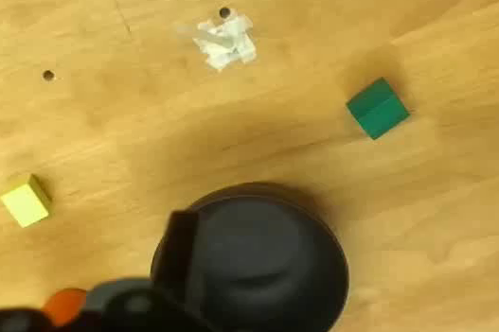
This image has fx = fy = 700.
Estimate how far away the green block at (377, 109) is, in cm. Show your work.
Actual span ≈ 3.8 cm
Opposite edges: (364, 90), (391, 128)
Span in pixels = √((391 − 364)² + (128 − 90)²) = 47 px
Depth = focal length × actual span ÷ span in pixels = 700 × 3.8 ÷ 47 = 56.6 cm
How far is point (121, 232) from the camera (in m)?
0.649
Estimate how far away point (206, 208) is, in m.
0.604
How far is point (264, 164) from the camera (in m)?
0.619
